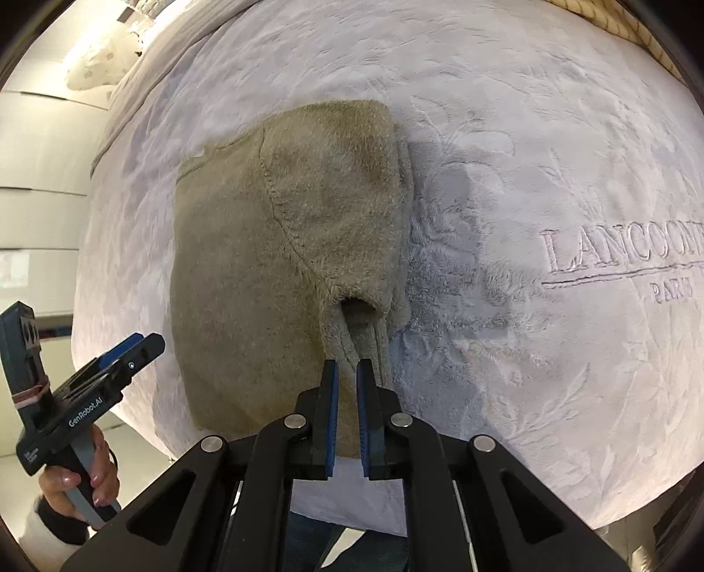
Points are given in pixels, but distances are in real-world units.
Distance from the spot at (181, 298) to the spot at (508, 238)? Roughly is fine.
Approximately 0.25 m.
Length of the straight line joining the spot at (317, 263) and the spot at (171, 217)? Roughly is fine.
About 0.27 m apart.
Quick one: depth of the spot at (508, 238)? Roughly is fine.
Estimated at 0.13 m.
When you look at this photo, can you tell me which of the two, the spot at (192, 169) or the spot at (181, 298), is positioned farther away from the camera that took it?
The spot at (192, 169) is more distant.
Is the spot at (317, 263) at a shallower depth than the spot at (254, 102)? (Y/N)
Y
